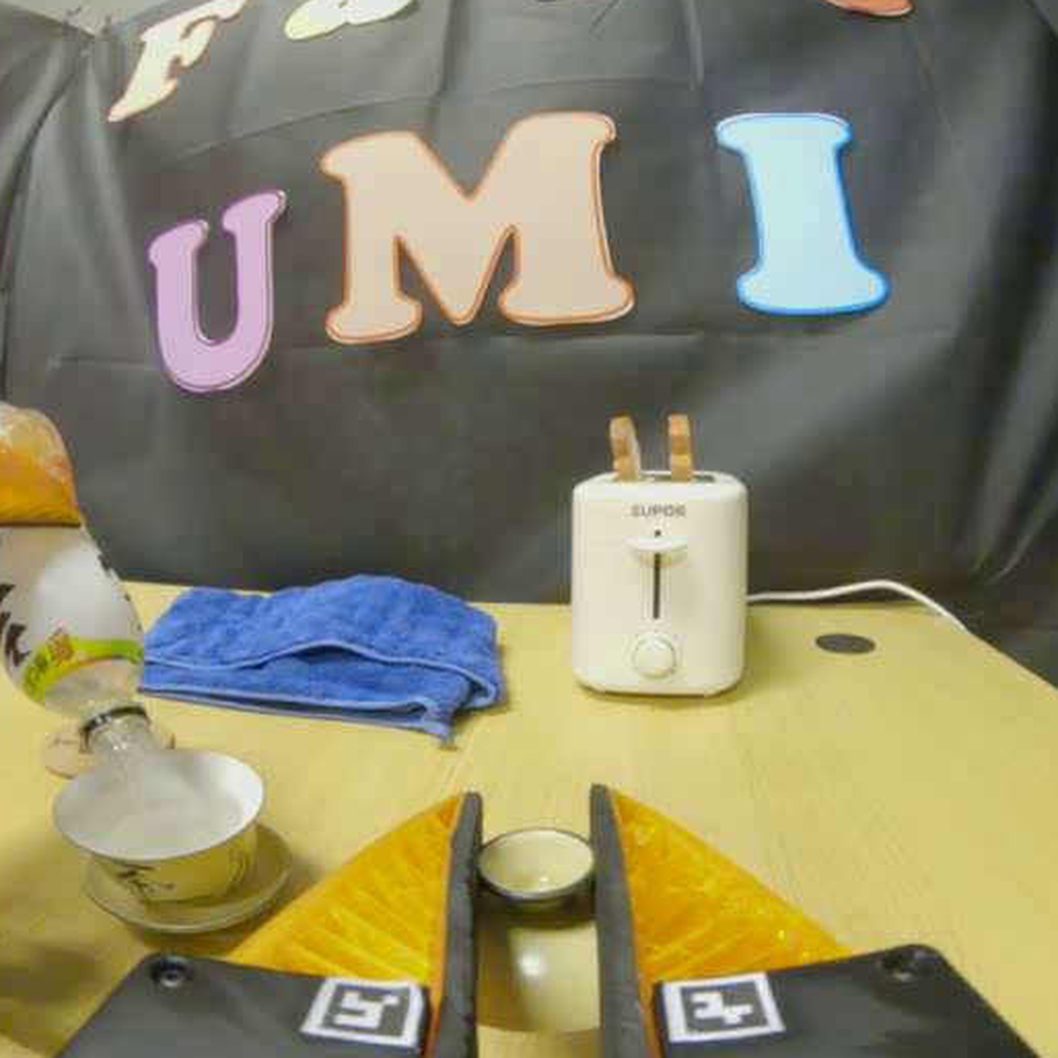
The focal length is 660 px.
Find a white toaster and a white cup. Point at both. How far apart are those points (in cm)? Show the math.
White toaster: at (663, 532), depth ≈ 45.3 cm
White cup: at (151, 814), depth ≈ 20.1 cm
Offset in the image plane ≈ 26.5 cm
Depth offset = 45.3 - 20.1 = 25.2 cm
Total distance = sqrt(offset in the image plane^2 + depth offset^2) = sqrt(26.5^2 + 25.2^2) = 36.6 cm
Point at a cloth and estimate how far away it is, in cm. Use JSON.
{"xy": [361, 649], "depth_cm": 47.6}
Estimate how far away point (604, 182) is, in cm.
70.5
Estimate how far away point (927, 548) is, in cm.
63.7
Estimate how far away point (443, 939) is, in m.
0.083
